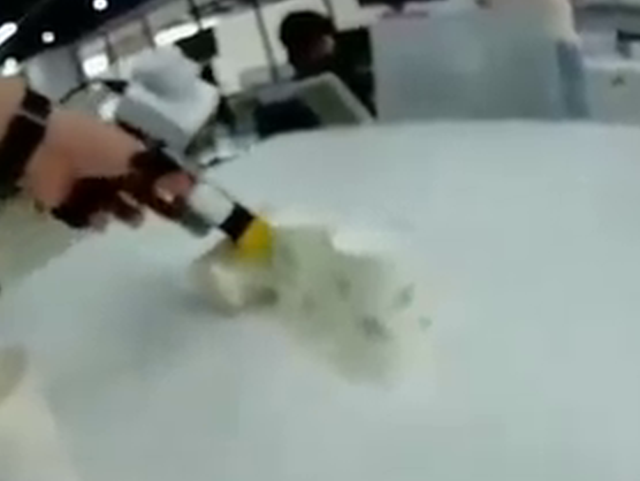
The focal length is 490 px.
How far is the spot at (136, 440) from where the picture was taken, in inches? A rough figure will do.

About 11 inches.

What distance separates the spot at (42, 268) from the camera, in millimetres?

663 millimetres.

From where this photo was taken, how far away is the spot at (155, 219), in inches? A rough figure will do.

Somewhere near 30 inches.

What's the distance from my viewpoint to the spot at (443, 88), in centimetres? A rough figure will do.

Estimated at 107 centimetres.

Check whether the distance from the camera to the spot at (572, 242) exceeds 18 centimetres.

Yes.

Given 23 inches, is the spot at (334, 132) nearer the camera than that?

No.

